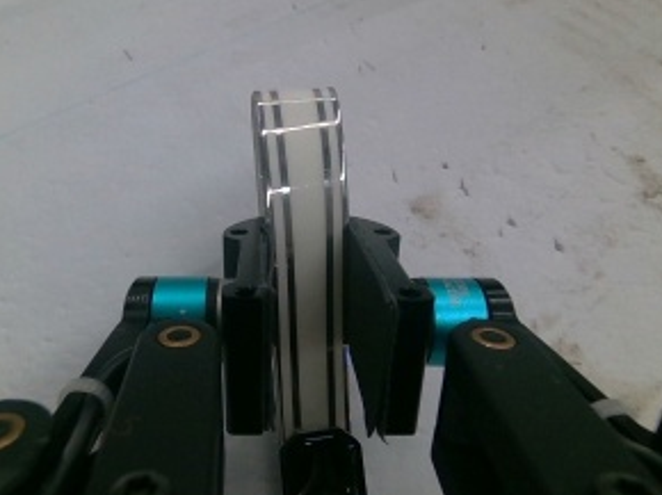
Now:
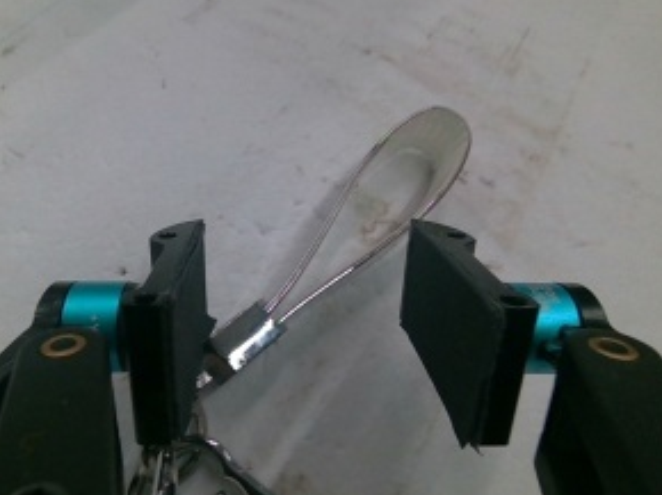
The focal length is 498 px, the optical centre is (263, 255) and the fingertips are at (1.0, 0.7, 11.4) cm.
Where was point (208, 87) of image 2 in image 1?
[521, 58]
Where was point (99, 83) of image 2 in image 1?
[433, 33]
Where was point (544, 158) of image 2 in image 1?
out of view
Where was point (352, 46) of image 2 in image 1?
[650, 56]
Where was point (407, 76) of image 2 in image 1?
out of view
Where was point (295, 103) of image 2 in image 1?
[594, 86]
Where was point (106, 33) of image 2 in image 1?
out of view
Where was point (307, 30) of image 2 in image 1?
[609, 35]
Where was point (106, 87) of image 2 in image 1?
[438, 38]
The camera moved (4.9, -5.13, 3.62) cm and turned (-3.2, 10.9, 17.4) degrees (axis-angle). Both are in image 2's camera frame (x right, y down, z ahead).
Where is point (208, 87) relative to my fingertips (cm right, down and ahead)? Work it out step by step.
Match in image 1: (521, 58)
Lens distortion: small
With the camera's turn undone = (521, 58) rotated by (3.2, -10.9, -17.4) degrees = (347, -13)
Shift in x = 347 - 208 = 139 px
Pixels from centre = 347 - 263 = 84 px
Depth = (focal length * move right - pixels from centre * move ahead) / shift = (498 * 4.9 - 84 * 3.62) / 139 = (2440.2 - 304.08) / 139 = 2136.12 / 139 = 15.4 cm
Right of the camera = (x - centre x) * depth / focal length = (208 - 263) * 15.4 / 498 = -1.7 cm
Down from the camera = (y - centre y) * depth / focal length = (87 - 255) * 15.4 / 498 = -5.2 cm
From the fingertips = (right, down, depth) - fingertips = (-1.7, -5.2, 15.4) - (1.0, 0.7, 11.4) = (-2.7, -5.9, 4.0) cm
Between the fingers? no
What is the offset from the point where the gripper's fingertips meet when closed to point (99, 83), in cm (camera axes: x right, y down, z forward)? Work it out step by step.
Match in image 1: (433, 33)
Lens distortion: small
With the camera's turn undone = (433, 33) rotated by (3.2, -10.9, -17.4) degrees = (261, -20)
Shift in x = 261 - 99 = 162 px
Pixels from centre = 261 - 263 = -2 px
Depth = (focal length * move right - pixels from centre * move ahead) / shift = (498 * 4.9 - (-2) * 3.62) / 162 = (2440.2 - (-7.24)) / 162 = 2447.44 / 162 = 15.1 cm
Right of the camera = (x - centre x) * depth / focal length = (99 - 263) * 15.1 / 498 = -5.0 cm
Down from the camera = (y - centre y) * depth / focal length = (83 - 255) * 15.1 / 498 = -5.2 cm
From the fingertips = (right, down, depth) - fingertips = (-5.0, -5.2, 15.1) - (1.0, 0.7, 11.4) = (-6.0, -5.9, 3.7) cm
Between the fingers? no
